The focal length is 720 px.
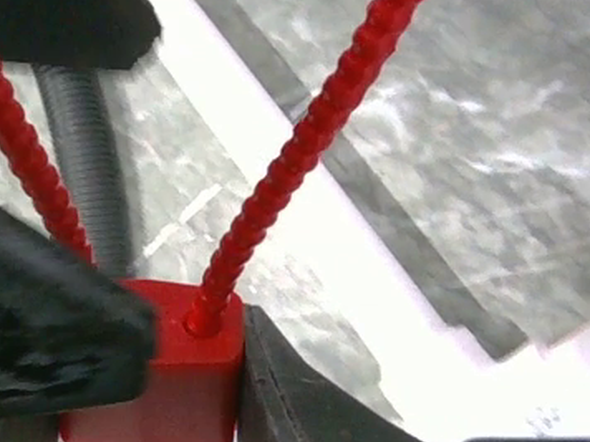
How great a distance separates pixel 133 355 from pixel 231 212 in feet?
0.731

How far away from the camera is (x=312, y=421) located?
85 millimetres

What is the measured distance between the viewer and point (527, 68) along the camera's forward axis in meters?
0.245

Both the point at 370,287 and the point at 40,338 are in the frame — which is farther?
the point at 370,287

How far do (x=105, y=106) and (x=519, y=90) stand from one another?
0.570 ft

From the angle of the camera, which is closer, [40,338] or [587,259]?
[40,338]

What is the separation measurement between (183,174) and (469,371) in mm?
142

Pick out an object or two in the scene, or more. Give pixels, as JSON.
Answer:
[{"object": "ribbed red cable", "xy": [342, 81]}, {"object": "small red block", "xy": [156, 388]}]

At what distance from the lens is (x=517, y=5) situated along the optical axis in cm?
24.6

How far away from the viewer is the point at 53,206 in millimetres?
102

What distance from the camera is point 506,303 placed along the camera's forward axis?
251 mm

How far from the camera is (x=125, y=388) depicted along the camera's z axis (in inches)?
3.05

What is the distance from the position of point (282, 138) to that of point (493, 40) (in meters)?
0.076

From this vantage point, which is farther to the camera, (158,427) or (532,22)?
(532,22)

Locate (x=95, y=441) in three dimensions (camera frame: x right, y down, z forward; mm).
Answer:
(-35, 39, 123)

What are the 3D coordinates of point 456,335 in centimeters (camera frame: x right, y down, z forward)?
(4.9, 3.6, 23.7)

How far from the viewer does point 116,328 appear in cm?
7.1

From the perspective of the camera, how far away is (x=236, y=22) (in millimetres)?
291
